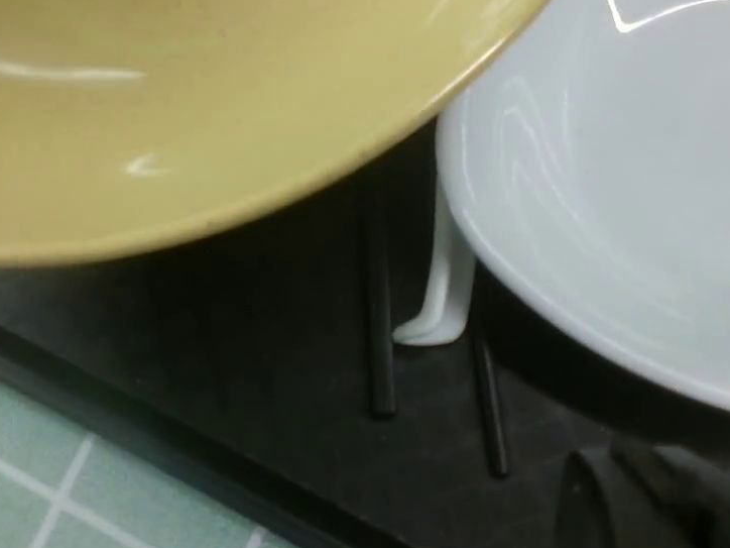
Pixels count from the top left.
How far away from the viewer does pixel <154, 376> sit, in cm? ~22.3 centimeters
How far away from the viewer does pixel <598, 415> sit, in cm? ~21.0 centimeters
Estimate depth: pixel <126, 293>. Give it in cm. ~22.9 centimeters
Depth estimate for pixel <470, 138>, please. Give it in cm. ~19.6 centimeters
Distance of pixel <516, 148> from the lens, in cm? ~20.4 centimeters
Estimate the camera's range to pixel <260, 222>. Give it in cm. ~22.9 centimeters
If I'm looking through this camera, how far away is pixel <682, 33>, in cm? ~22.2 centimeters
